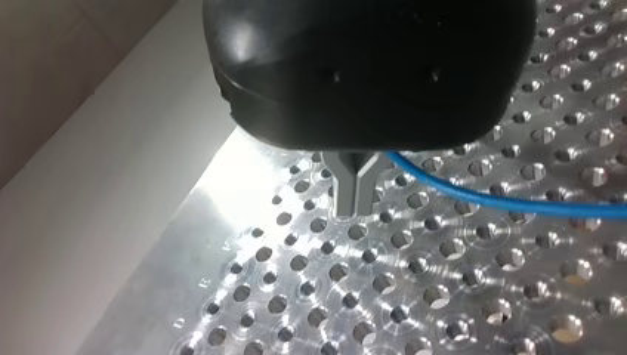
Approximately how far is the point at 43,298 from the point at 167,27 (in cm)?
166.9

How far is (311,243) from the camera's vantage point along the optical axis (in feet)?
0.644

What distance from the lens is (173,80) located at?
2.037 meters

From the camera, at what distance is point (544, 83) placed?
0.201 meters

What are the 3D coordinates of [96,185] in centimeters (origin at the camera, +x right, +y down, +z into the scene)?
(-84.0, -2.2, 170.9)

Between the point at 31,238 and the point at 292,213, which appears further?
the point at 31,238

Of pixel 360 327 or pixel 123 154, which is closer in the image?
pixel 360 327

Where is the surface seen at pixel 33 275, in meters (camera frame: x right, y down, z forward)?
(-0.953, 0.282, 1.505)

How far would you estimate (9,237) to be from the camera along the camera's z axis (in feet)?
5.676

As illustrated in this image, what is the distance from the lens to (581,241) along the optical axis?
150mm

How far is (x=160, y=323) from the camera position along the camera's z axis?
0.661 ft

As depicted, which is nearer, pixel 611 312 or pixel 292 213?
pixel 611 312

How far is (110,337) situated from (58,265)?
149.9 cm

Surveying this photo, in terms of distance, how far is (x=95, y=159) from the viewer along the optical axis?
1.852 meters

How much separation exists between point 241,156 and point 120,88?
2227mm

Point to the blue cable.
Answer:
(505, 201)

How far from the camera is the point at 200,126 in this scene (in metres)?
1.690
